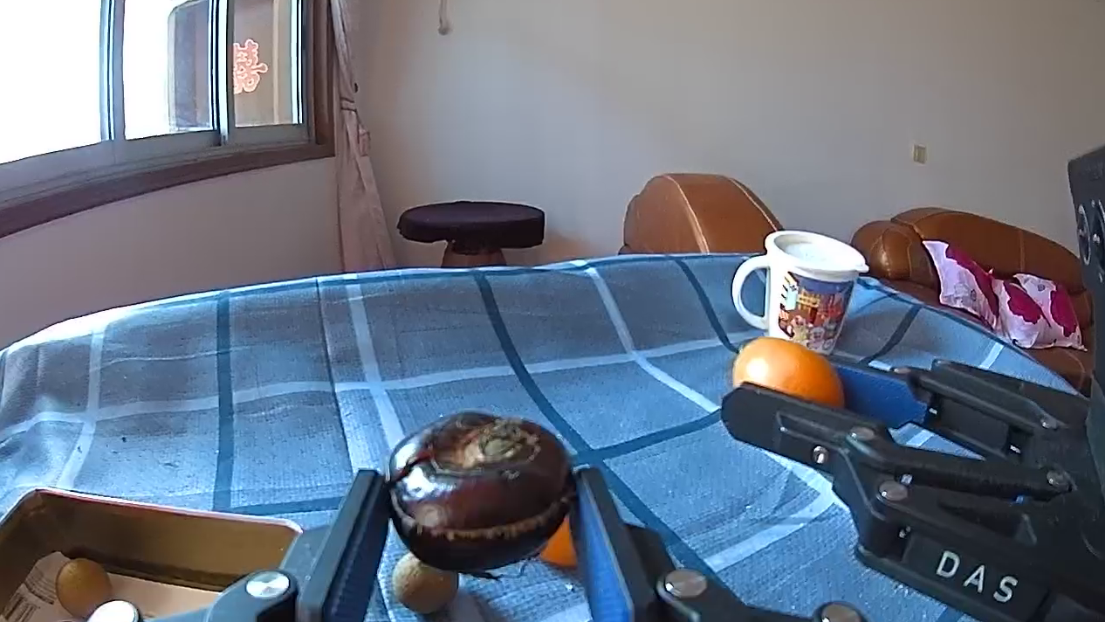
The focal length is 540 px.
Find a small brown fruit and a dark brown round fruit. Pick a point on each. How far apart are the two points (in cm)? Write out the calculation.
Small brown fruit: pixel (425, 584), depth ≈ 19.0 cm
Dark brown round fruit: pixel (482, 493), depth ≈ 10.3 cm
Gap in the image plane ≈ 6.5 cm
Depth gap = 19.0 - 10.3 = 8.7 cm
Straight-line distance = sqrt(gap in the image plane^2 + depth gap^2) = sqrt(6.5^2 + 8.7^2) = 10.9 cm
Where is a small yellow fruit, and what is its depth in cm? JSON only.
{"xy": [83, 584], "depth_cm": 16.2}
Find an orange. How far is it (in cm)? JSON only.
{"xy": [787, 372], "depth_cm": 14.4}
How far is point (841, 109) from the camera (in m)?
1.96
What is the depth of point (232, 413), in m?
0.32
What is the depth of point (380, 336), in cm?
38.3
